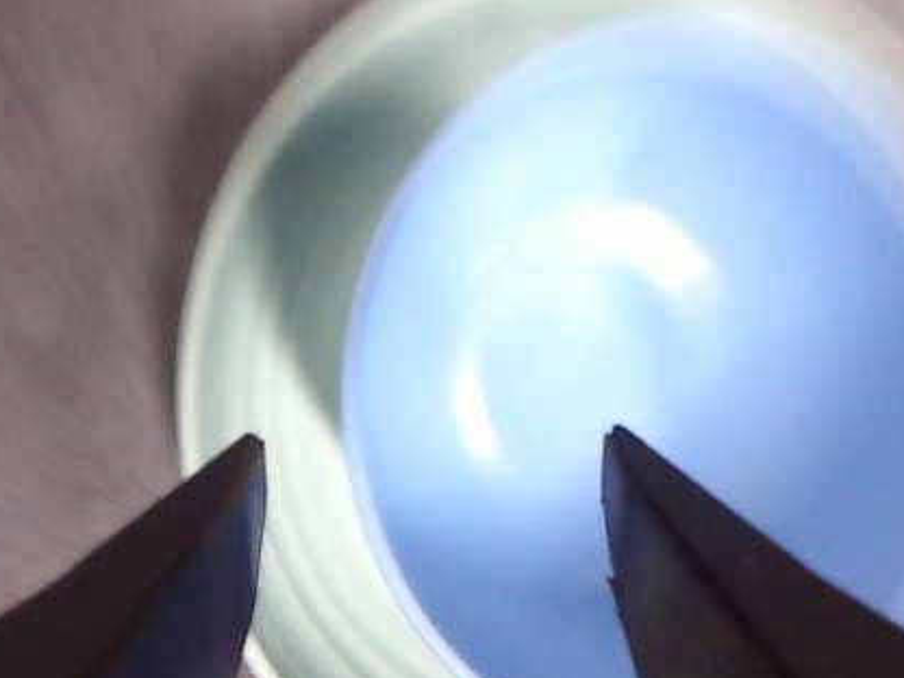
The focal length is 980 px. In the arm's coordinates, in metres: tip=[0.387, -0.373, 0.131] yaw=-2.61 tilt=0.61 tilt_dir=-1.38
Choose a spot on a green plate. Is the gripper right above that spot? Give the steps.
Green plate: at (268, 264)
Where the gripper would land: (340, 448)
Gap right in the picture ≈ -0.017 m
Gap up in the picture ≈ 0.039 m
Picture right, in the arm's axes = (cos(yaw), sin(yaw)) = (cos(-2.61), sin(-2.61)) = (-0.862, -0.507)
Picture up, in the arm's axes = (-sin(yaw), cos(yaw)) = (0.507, -0.862)
Move = gap right × picture right + gap up × picture up = -0.017 × (-0.862, -0.507) + 0.039 × (0.507, -0.862) = (0.034, -0.025) m
Target = tip + move = (0.387, -0.373) + (0.034, -0.025) = (0.421, -0.398) m
Distance to move = √(0.034² + (-0.025)²) = 0.042 m
Lined up (within 0.02 m)? 0.042 ≥ 0.02, so no
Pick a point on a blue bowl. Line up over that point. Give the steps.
Blue bowl: at (659, 355)
Where the gripper would land: (340, 448)
Gap right in the picture ≈ 0.081 m
Gap up in the picture ≈ 0.021 m
Picture right, in the arm's axes = (cos(yaw), sin(yaw)) = (cos(-2.61), sin(-2.61)) = (-0.862, -0.507)
Picture up, in the arm's axes = (-sin(yaw), cos(yaw)) = (0.507, -0.862)
Move = gap right × picture right + gap up × picture up = 0.081 × (-0.862, -0.507) + 0.021 × (0.507, -0.862) = (-0.059, -0.059) m
Target = tip + move = (0.387, -0.373) + (-0.059, -0.059) = (0.328, -0.432) m
Distance to move = √((-0.059)² + (-0.059)²) = 0.083 m
Lined up already (within 0.02 m)? 0.083 ≥ 0.02, so no
